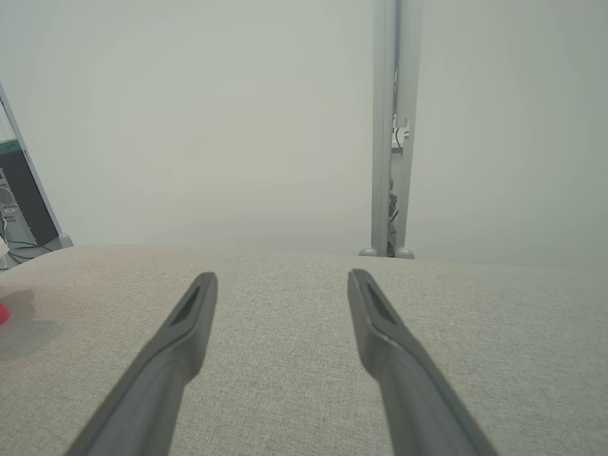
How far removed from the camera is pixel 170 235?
0.807 m

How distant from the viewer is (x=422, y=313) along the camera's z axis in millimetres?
298

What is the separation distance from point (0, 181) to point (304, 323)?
59.67 inches

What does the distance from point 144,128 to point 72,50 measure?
23.1 cm

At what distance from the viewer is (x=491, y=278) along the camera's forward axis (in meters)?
0.354

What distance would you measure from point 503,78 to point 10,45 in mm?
1048

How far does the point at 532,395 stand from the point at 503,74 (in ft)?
1.636

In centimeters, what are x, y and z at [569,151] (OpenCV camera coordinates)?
(41.5, -11.9, 54.0)

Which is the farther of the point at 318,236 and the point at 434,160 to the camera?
the point at 318,236

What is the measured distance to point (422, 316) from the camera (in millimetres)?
292

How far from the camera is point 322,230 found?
69.7 cm

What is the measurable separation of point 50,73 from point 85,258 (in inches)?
20.95

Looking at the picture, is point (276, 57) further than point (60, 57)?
No

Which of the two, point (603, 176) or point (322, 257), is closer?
point (322, 257)

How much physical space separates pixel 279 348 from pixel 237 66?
0.563 metres

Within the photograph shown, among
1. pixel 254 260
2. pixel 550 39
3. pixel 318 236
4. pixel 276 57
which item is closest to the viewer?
pixel 254 260

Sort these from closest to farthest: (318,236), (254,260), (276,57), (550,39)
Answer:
(254,260), (550,39), (276,57), (318,236)

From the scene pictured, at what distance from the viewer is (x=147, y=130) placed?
0.723 metres

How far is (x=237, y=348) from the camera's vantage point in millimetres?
264

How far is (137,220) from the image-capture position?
32.13 inches

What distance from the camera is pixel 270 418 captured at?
20.5 centimetres

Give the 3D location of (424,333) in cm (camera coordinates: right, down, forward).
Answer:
(10.0, 8.8, 27.2)

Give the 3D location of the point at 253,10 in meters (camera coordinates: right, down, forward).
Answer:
(-0.093, -0.389, 0.597)
